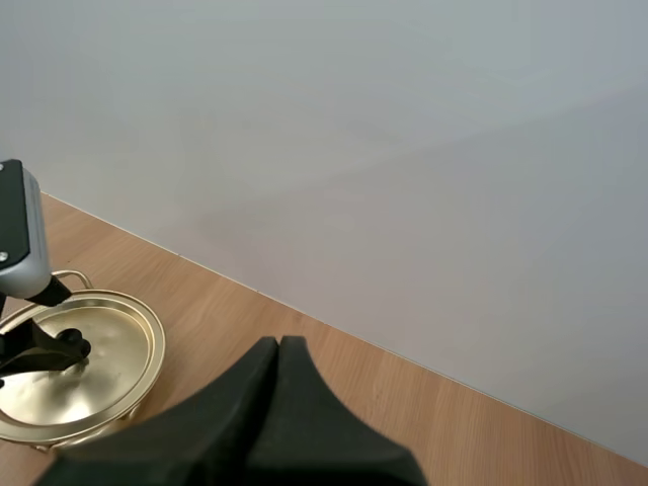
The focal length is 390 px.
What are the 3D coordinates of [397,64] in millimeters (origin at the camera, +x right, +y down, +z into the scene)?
(59, -153, 327)

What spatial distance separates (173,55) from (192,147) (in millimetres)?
102

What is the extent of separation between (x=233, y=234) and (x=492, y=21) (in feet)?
1.243

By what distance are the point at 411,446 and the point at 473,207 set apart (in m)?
0.285

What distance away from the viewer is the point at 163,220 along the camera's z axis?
0.572 m

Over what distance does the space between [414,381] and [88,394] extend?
1.235 ft

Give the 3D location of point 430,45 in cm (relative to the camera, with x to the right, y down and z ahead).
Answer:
(8.3, -16.1, 31.0)

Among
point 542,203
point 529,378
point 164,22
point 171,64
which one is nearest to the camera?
point 542,203

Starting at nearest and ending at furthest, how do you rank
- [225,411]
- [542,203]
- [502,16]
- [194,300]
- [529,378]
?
1. [225,411]
2. [502,16]
3. [542,203]
4. [529,378]
5. [194,300]

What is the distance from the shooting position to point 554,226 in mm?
356

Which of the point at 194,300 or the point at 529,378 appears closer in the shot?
the point at 529,378

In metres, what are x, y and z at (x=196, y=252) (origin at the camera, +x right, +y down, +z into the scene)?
(-0.194, 0.008, 0.586)

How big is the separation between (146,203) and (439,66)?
1.436 ft

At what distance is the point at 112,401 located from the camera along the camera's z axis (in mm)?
364

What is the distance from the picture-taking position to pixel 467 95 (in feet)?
1.054

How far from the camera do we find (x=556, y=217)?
0.351 meters

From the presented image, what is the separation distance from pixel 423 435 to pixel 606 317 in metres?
0.239

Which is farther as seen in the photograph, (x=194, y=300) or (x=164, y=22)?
(x=194, y=300)

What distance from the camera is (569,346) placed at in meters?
0.426

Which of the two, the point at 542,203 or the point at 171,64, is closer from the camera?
the point at 542,203

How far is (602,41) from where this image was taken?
270 mm

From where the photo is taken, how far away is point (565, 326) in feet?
1.356

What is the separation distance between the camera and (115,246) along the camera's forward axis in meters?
0.599
